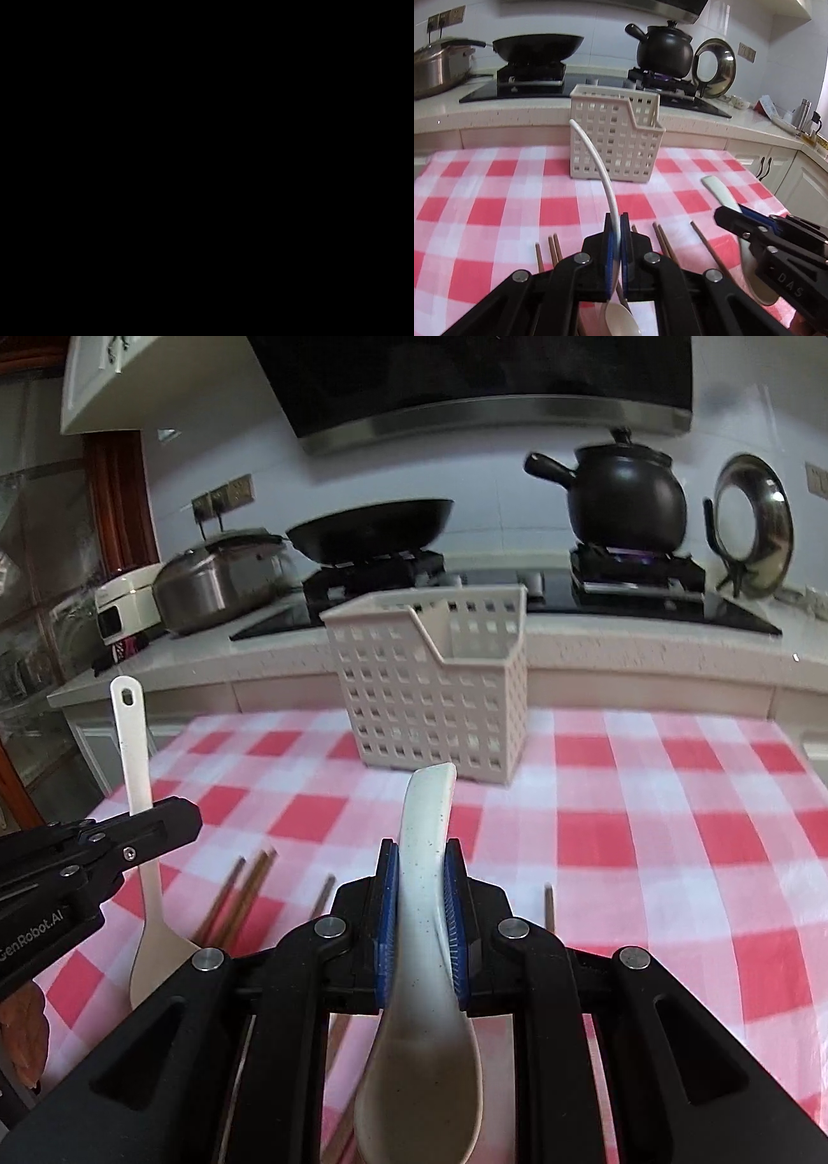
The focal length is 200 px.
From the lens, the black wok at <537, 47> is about 44.1 cm away.
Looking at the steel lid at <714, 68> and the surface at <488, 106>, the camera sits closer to the surface at <488, 106>.
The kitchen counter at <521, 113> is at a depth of 34.9 cm.
